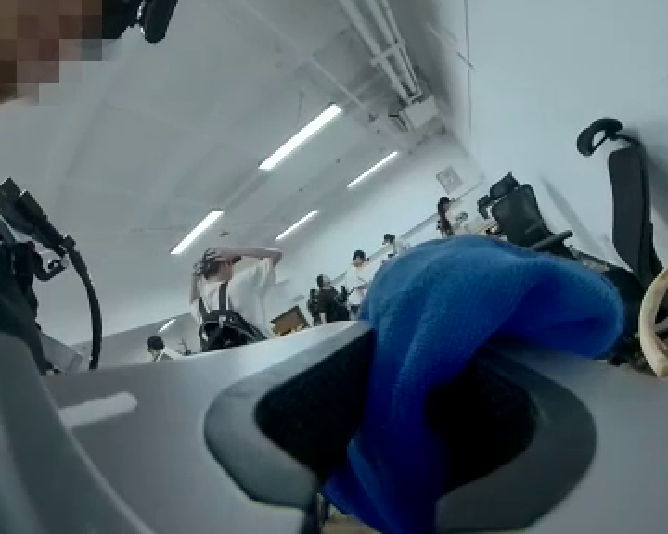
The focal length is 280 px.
<question>What's the depth of the spot at (199, 223) in this frame? [m] Return JSON.</question>
<answer>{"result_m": 3.98}</answer>
<question>Work out how far the spot at (535, 169) is from the camera's viewpoint. [m] Return JSON.</question>
<answer>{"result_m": 1.97}</answer>
<question>Distance of the cloth @ (451, 319) from camera < 0.1 m? Return JSON.</question>
<answer>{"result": true}</answer>
